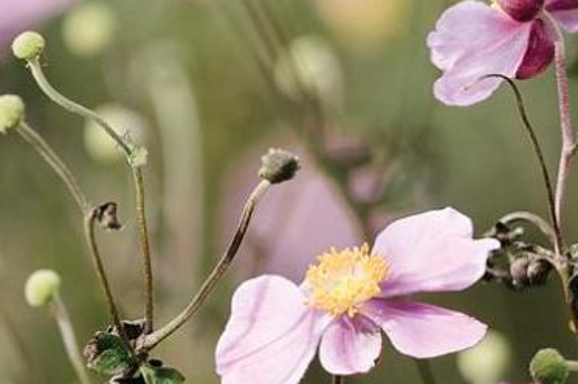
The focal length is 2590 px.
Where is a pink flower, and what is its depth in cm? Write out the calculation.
Location: (352, 308)
Edge pixels: (216, 367), (495, 246)
Apparent size = sqrt((495 - 216)^2 + (367 - 246)^2) = 304 px
Actual size ≈ 6.0 cm
Depth = focal length * actual size / apparent size = 2590 * 6.0 / 304 = 51.1 cm
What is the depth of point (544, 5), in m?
0.50
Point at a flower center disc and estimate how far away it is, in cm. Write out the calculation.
Location: (344, 279)
Edge pixels: (309, 299), (388, 262)
Apparent size = sqrt((388 - 309)^2 + (299 - 262)^2) = 87 px
Actual size ≈ 1.7 cm
Depth = focal length * actual size / apparent size = 2590 * 1.7 / 87 = 50.6 cm
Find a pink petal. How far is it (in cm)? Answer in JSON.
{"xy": [265, 341], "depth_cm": 51.2}
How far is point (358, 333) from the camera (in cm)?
51.0
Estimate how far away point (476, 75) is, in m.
0.50
